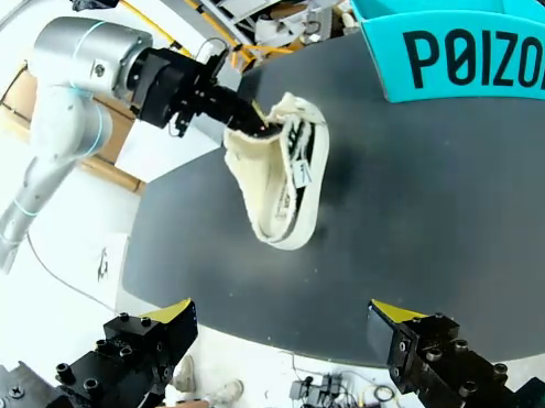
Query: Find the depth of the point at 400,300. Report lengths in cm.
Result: about 21.5 cm
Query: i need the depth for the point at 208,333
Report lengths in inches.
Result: about 48.1 in
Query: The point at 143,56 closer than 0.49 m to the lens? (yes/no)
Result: yes
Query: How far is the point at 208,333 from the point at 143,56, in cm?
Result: about 142.0 cm
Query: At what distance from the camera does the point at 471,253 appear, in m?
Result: about 0.185 m
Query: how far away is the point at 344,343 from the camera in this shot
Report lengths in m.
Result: about 0.229 m
